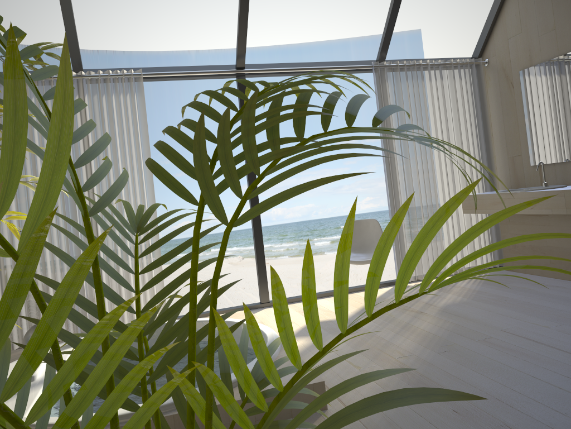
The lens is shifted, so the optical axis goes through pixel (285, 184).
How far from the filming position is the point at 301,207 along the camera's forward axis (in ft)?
48.8

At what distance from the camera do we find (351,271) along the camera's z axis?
48.8 feet

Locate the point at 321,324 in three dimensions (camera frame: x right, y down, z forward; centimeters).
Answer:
(26, 101, 355)

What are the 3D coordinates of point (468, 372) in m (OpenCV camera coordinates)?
(0.89, 0.91, 2.39)

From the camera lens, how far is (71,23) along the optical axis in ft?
12.2

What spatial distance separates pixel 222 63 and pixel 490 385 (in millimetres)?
13599

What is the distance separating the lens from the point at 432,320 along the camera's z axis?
11.0 ft

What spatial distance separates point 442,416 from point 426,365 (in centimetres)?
58

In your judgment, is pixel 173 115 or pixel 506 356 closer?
pixel 506 356

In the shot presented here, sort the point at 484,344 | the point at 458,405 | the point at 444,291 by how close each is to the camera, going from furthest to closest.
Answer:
the point at 444,291, the point at 484,344, the point at 458,405

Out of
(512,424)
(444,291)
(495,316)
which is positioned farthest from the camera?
(444,291)

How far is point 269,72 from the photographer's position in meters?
4.33

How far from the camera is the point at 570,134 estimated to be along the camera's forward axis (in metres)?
4.05

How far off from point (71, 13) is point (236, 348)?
149 inches

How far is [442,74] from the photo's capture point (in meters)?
4.84

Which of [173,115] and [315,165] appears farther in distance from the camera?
[173,115]

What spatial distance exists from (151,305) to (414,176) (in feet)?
13.9

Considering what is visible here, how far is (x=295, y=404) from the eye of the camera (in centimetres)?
78

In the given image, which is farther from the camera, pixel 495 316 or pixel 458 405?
pixel 495 316

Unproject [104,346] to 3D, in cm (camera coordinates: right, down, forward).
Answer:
(-21, 19, 58)

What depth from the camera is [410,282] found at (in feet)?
15.4

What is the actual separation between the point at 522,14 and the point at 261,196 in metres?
10.9

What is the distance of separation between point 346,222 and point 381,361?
95.9 inches
